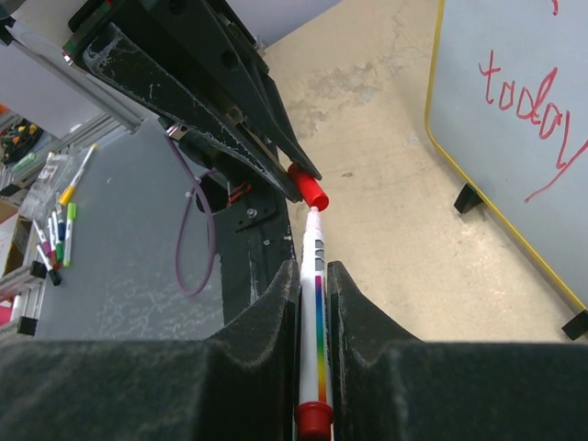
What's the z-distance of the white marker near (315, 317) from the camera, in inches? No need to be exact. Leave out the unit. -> 5
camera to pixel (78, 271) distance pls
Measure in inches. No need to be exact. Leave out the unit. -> 28
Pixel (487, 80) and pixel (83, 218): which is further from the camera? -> pixel (83, 218)
